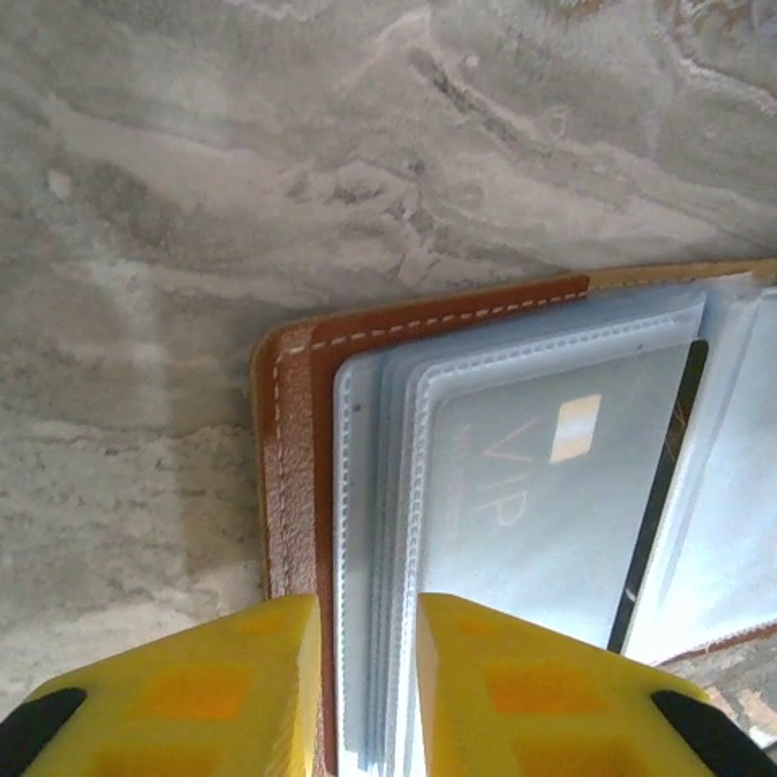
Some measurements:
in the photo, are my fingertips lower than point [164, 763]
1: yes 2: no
2: no

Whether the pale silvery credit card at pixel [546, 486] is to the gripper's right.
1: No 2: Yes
2: Yes

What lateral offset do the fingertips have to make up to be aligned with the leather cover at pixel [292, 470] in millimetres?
left 11 mm

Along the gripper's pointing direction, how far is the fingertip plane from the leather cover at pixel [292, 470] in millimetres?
6 mm

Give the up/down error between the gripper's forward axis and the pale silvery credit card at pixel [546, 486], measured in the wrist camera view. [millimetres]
up 13 mm

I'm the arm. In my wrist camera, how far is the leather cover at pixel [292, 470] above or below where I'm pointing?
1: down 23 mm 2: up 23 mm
2: up 23 mm

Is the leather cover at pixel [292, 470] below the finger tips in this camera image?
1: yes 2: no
2: no

